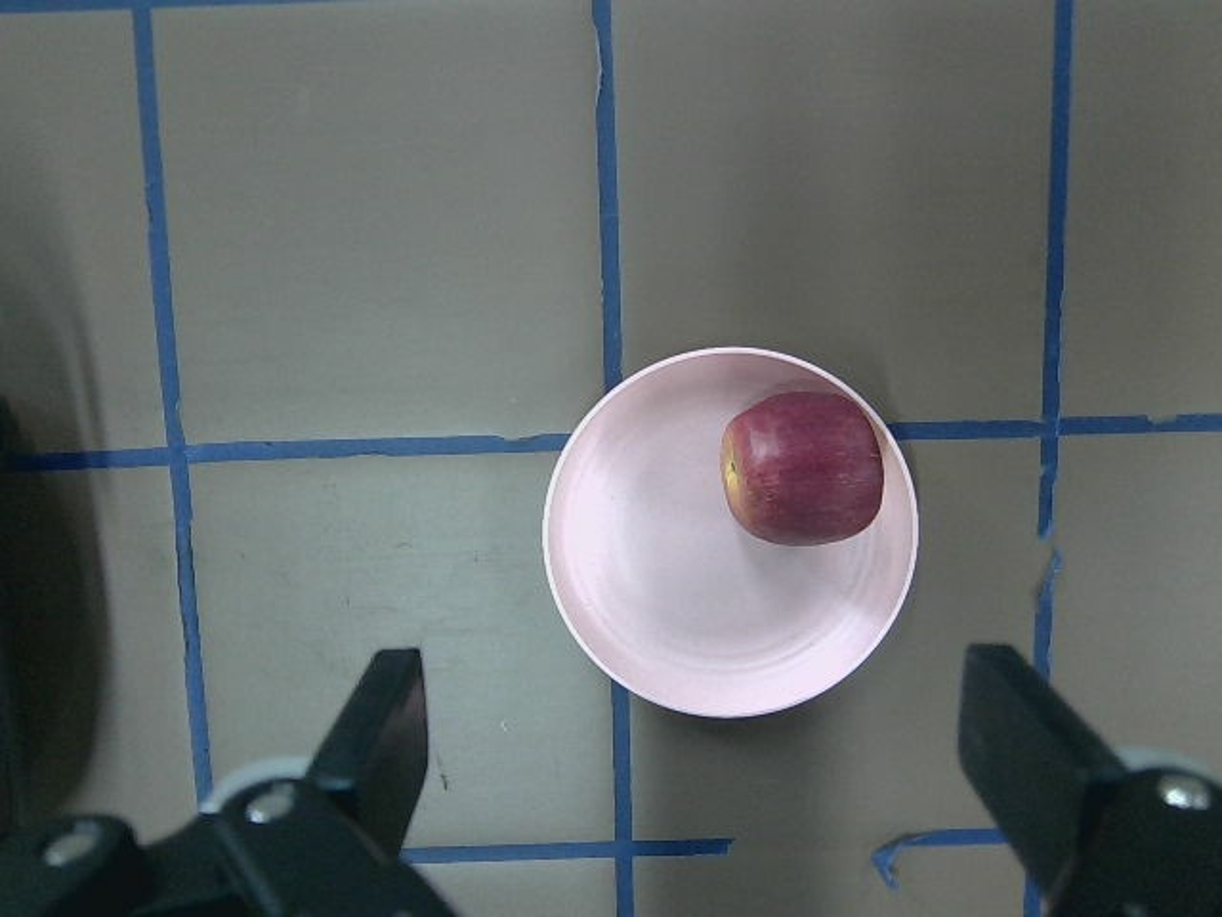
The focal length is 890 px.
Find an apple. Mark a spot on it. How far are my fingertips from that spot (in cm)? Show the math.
Where the fingertips would meet: pixel (691, 672), depth ≈ 15.9 cm
Apple: pixel (802, 470), depth ≈ 41.2 cm
Ahead = object depth - fingertip depth = 41.2 - 15.9 = 25.3 cm
Right of the fingertips ≈ 7.0 cm
Down from the fingertips ≈ -3.1 cm
Total distance = sqrt(ahead^2 + right^2 + down^2) = sqrt(25.3^2 + 7.0^2 + (-3.1)^2) = 26.4 cm
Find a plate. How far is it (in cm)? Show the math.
Position in the image: (632, 593)
Opposite edges: (543, 533), (917, 533)
Span in the image = 917 - 543 = 374 px
True span ≈ 19.7 cm
Distance = focal length * true span / span in the image = 890 * 19.7 / 374 = 46.9 cm
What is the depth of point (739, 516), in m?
0.442
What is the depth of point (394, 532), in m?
0.496
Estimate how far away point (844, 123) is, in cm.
47.3
